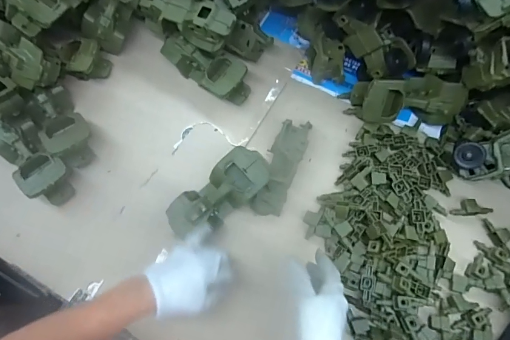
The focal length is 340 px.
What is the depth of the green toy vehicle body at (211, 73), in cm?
65.3
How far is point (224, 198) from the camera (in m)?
0.536
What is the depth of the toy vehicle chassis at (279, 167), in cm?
60.2
